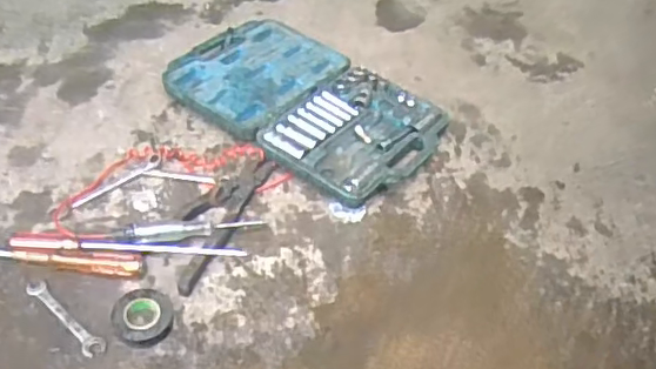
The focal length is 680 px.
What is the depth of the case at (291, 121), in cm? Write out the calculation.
Edges: (194, 46), (418, 168)
Actual span across the view ≈ 37.1 cm
Span in the image = √((418 − 194)² + (168 − 46)²) = 255 px
Distance from the camera = focal length × actual span / span in the image = 680 × 37.1 / 255 = 98.9 cm
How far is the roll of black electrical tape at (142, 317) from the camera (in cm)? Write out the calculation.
Edges: (110, 317), (173, 317)
Actual span across the view ≈ 6.9 cm
Span in the image = 173 − 110 = 63 px
Distance from the camera = focal length × actual span / span in the image = 680 × 6.9 / 63 = 74.5 cm
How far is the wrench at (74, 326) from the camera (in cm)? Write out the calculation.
Edges: (28, 282), (100, 353)
Actual span across the view ≈ 11.0 cm
Span in the image = √((100 − 28)² + (353 − 282)²) = 101 px
Distance from the camera = focal length × actual span / span in the image = 680 × 11.0 / 101 = 74.1 cm
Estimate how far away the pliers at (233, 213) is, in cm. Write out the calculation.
Edges: (269, 158), (180, 294)
Actual span across the view ≈ 20.5 cm
Span in the image = √((269 − 180)² + (294 − 158)²) = 163 px
Distance from the camera = focal length × actual span / span in the image = 680 × 20.5 / 163 = 85.5 cm
